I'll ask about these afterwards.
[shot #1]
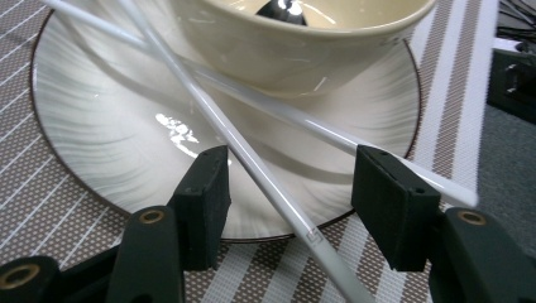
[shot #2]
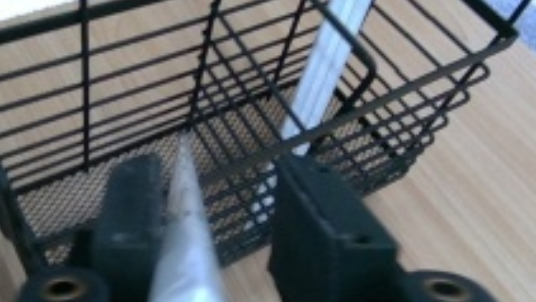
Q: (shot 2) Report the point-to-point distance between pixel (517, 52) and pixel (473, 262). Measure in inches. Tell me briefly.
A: From pixel (517, 52) to pixel (473, 262) it is 7.6 in.
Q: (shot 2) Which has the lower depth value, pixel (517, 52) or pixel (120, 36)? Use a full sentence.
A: Measured from the camera, the closer of pixel (517, 52) and pixel (120, 36) is pixel (120, 36).
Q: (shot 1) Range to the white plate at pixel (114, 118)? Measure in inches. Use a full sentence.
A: The white plate at pixel (114, 118) appears at a camera distance of 5.2 in.
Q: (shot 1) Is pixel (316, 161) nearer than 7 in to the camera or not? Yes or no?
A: yes
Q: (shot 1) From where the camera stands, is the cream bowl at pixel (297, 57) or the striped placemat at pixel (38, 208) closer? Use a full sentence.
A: Weighing the cream bowl at pixel (297, 57) against the striped placemat at pixel (38, 208) for camera distance, the nearer is the cream bowl.
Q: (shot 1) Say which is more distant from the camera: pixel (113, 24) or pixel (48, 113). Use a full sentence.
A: From the camera's viewpoint, the farther of pixel (113, 24) and pixel (48, 113) is pixel (113, 24).
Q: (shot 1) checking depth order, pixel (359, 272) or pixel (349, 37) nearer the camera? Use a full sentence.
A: Comparing pixel (359, 272) and pixel (349, 37), the smaller distance from the camera belongs to pixel (349, 37).
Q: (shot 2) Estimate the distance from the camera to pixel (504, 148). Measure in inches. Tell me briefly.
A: The photo places pixel (504, 148) at a depth of 14.9 in.
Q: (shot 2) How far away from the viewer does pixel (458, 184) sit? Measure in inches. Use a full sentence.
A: By my estimate, pixel (458, 184) is 13.9 in from the camera.
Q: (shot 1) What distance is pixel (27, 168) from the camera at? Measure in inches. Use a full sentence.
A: Relative to the camera, pixel (27, 168) sits at a depth of 5.0 in.
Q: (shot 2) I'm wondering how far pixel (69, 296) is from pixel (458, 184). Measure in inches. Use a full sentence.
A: Measured point to point, pixel (458, 184) and pixel (69, 296) are 12.5 in apart.
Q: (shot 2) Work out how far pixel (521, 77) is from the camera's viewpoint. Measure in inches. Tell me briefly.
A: In camera coordinates, pixel (521, 77) has a depth of 16.7 in.
